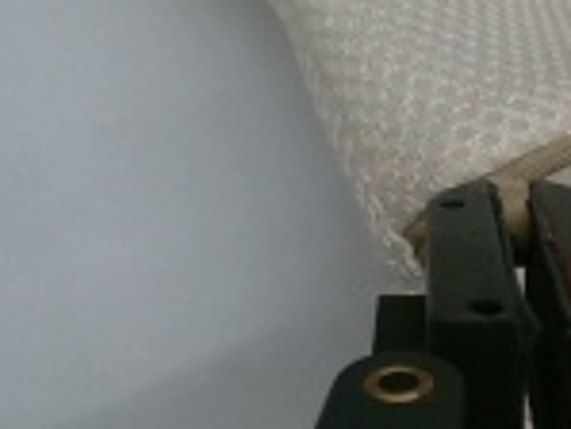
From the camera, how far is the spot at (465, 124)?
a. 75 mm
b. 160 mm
b.
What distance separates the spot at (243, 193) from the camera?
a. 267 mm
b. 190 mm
b.
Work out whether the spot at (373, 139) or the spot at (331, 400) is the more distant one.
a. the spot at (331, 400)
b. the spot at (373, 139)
b.
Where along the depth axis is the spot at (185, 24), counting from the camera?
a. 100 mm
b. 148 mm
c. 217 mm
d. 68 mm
c.
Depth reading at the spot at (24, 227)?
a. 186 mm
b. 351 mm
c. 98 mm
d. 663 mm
a.
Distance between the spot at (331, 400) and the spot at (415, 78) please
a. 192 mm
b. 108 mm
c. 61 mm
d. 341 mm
b.
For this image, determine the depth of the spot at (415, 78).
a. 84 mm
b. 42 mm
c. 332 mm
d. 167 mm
d.
